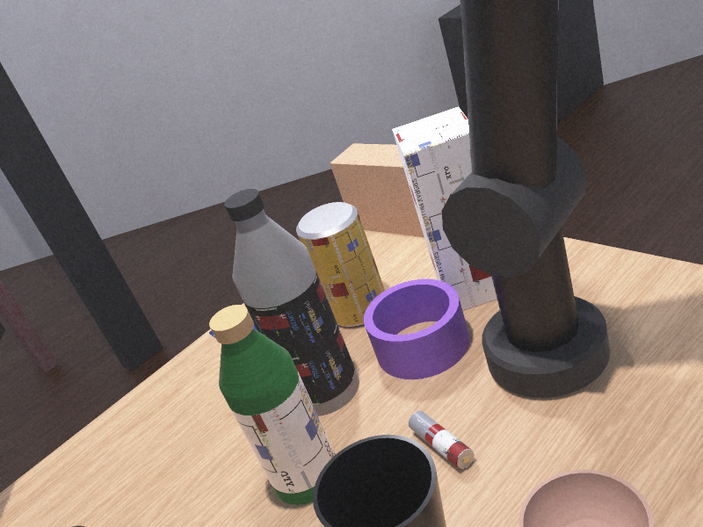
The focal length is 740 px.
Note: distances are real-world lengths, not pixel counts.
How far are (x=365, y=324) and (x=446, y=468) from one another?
0.167 metres

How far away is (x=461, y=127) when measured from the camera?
67.4cm

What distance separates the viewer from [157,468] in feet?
2.297

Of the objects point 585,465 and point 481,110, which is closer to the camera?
point 481,110

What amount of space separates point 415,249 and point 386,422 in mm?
279

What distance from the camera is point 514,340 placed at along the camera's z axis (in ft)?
2.075

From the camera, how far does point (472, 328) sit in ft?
2.393

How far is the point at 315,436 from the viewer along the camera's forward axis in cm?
59.2

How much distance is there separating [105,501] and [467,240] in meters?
0.414

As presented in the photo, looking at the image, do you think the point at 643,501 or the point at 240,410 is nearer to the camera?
the point at 643,501

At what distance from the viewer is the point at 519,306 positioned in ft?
1.974

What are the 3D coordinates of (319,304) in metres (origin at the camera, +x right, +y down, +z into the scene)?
(-0.028, 0.036, 0.646)

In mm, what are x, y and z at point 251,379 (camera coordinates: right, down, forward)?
(-74, 86, 545)

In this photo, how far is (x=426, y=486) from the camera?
495 millimetres

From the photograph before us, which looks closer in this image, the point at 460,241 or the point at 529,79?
the point at 529,79

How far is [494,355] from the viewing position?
0.637m

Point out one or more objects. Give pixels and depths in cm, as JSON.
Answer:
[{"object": "bottle", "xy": [271, 406], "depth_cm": 55.4}, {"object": "battery", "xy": [441, 440], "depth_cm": 59.8}, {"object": "box", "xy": [377, 188], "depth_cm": 89.6}]

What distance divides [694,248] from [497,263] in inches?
72.70
